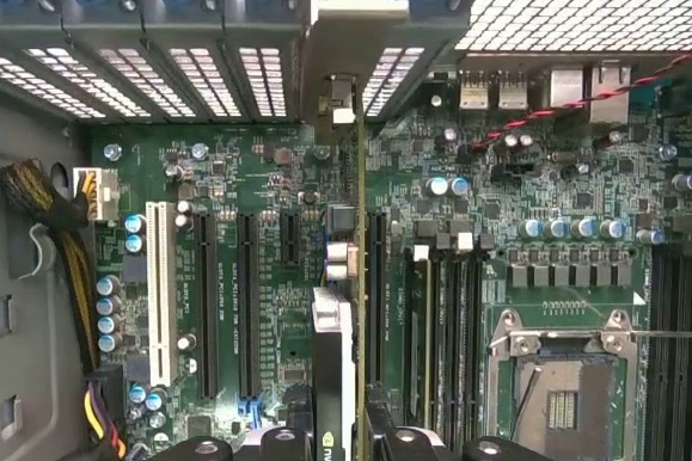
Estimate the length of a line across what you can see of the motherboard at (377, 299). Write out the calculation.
Actual size ≈ 27.2 cm
Opposite edges: (99, 308), (652, 292)
Size in pixels = √((652 − 99)² + (308 − 292)²) = 553 px
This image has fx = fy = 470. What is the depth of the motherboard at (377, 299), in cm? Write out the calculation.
Distance from the camera = focal length × actual size / size in pixels = 470 × 27.2 / 553 = 23.1 cm
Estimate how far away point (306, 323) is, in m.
0.232
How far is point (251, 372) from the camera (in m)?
0.224
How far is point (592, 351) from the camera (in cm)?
23.4
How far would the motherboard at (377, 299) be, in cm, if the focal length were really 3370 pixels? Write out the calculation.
Distance from the camera = focal length × actual size / size in pixels = 3370 × 27.2 / 553 = 165.8 cm
